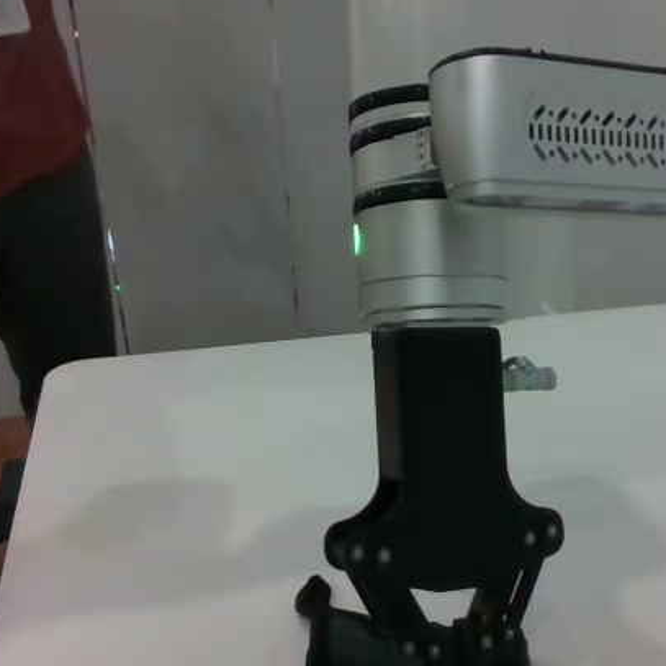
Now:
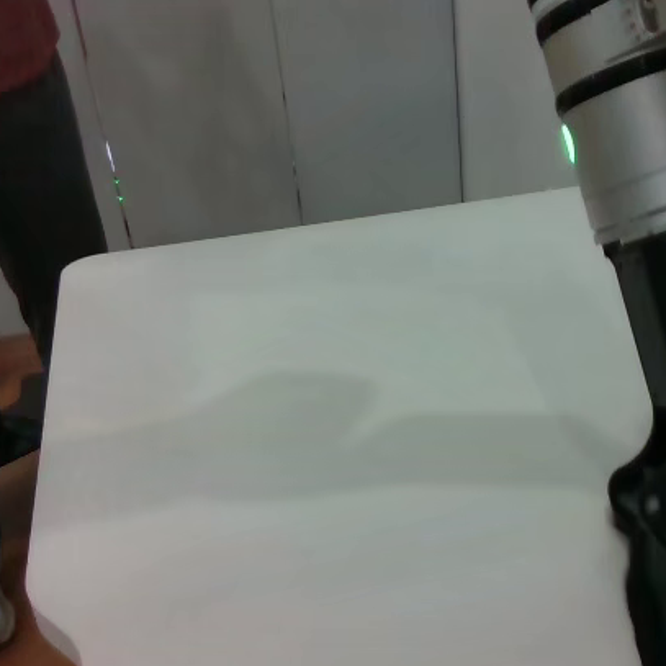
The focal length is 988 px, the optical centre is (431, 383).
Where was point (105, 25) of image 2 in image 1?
[117, 122]
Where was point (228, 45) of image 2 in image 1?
[236, 147]
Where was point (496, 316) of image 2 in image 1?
hidden
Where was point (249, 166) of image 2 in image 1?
[249, 263]
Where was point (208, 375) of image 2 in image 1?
[187, 491]
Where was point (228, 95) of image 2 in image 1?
[233, 195]
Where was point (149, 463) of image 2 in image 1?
[118, 584]
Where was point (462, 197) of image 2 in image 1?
hidden
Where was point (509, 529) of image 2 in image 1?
out of view
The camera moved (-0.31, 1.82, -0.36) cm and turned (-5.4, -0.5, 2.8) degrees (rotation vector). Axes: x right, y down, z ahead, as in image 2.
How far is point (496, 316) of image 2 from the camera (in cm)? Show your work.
Match in image 1: hidden, so can't triangulate
Estimated depth ≈ 61.4 cm
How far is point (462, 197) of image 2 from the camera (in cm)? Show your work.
Match in image 1: hidden, so can't triangulate
Estimated depth ≈ 202.3 cm
